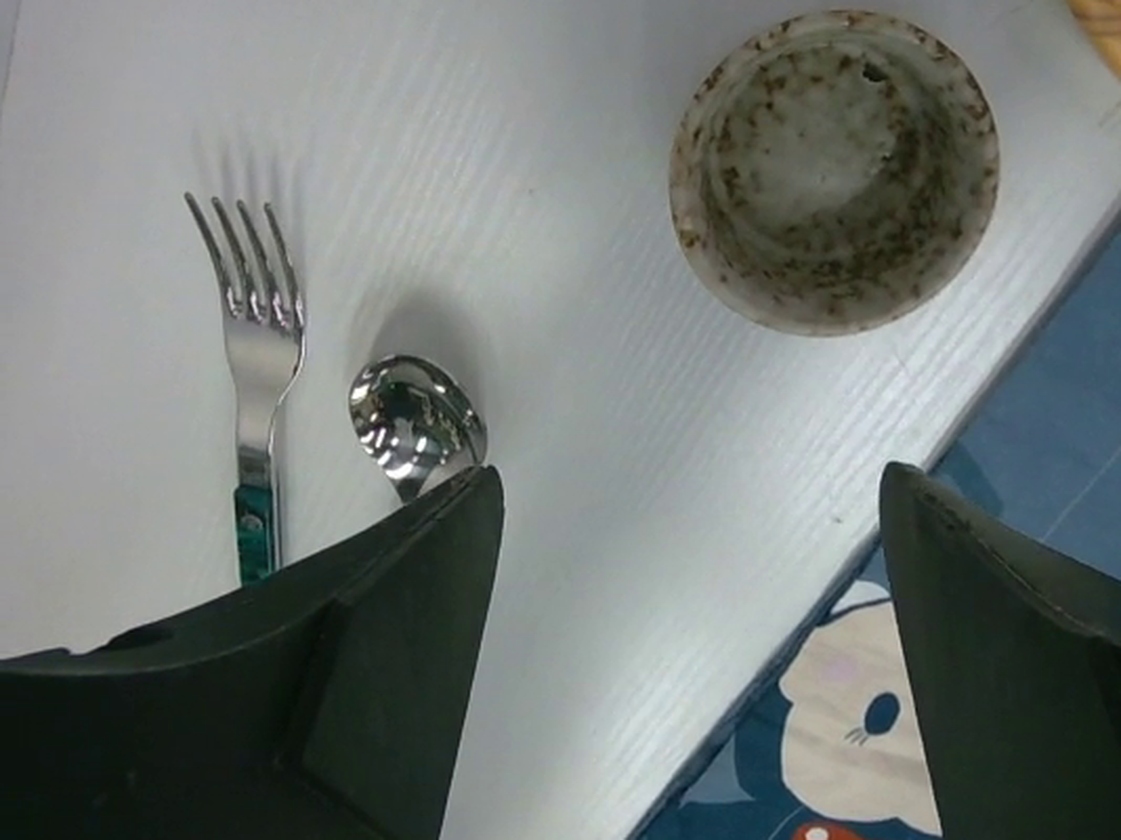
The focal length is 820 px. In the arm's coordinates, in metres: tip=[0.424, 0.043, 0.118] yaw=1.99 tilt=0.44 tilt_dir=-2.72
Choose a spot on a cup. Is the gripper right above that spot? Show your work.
Cup: at (834, 171)
Where the gripper would land: (691, 308)
Offset right in the picture ≈ 0.038 m
Offset up in the picture ≈ 0.041 m
Picture right, in the arm's axes = (cos(yaw), sin(yaw)) = (cos(1.99), sin(1.99)) = (-0.407, 0.913)
Picture up, in the arm's axes = (-sin(yaw), cos(yaw)) = (-0.913, -0.407)
Move = offset right × picture right + offset up × picture up = 0.038 × (-0.407, 0.913) + 0.041 × (-0.913, -0.407) = (-0.053, 0.018) m
Target = tip + move = (0.424, 0.043) + (-0.053, 0.018) = (0.371, 0.061) m
Length of the move = √((-0.053)² + 0.018²) = 0.056 m
Lined up (within 0.02 m)? 0.056 ≥ 0.02, so no
